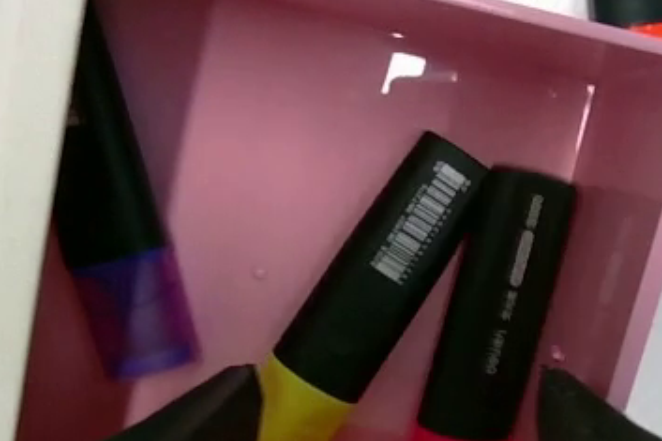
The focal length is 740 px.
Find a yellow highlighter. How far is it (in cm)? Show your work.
Location: (366, 301)
Edge pixels: (318, 285), (396, 339)
Size in the image = sqrt((396 - 318)**2 + (339 - 285)**2) = 95 px
Real size ~ 2.5 cm
Distance = focal length * real size / size in the image = 740 * 2.5 / 95 = 19.5 cm
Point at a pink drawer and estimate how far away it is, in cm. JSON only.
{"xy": [282, 72], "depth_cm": 19.0}
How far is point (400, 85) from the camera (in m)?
0.192
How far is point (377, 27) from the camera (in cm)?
18.6
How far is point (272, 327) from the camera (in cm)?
20.6
